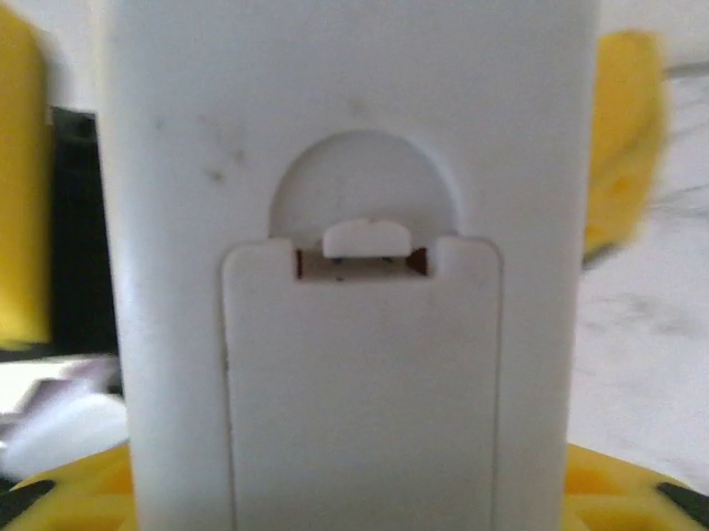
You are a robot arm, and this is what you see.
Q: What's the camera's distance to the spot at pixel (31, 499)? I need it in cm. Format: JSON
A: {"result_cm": 6.1}
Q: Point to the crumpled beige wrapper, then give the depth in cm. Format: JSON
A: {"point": null, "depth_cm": null}
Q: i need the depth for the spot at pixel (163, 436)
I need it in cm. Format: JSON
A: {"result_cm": 4.8}
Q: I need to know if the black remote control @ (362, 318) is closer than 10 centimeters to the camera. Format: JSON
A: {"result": null}
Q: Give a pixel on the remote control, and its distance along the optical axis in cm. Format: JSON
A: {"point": [355, 133], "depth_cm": 4.8}
